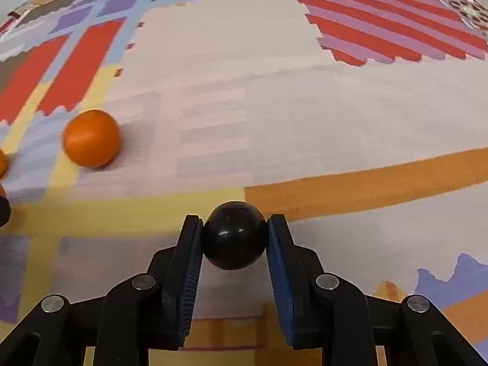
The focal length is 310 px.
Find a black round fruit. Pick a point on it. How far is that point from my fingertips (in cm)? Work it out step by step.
Where the fingertips would meet: pixel (237, 226), depth: about 12.9 cm
Black round fruit: pixel (233, 239), depth: about 10.7 cm
Ahead = object depth - fingertip depth = 10.7 - 12.9 = -2.2 cm
Right of the fingertips: about -0.1 cm
Down from the fingertips: about -0.1 cm
Distance = sqrt(ahead^2 + right^2 + down^2) = sqrt((-2.2)^2 + (-0.1)^2 + (-0.1)^2) = 2.2 cm
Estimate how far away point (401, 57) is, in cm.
22.8
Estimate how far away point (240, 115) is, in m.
0.206
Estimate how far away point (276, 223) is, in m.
0.108
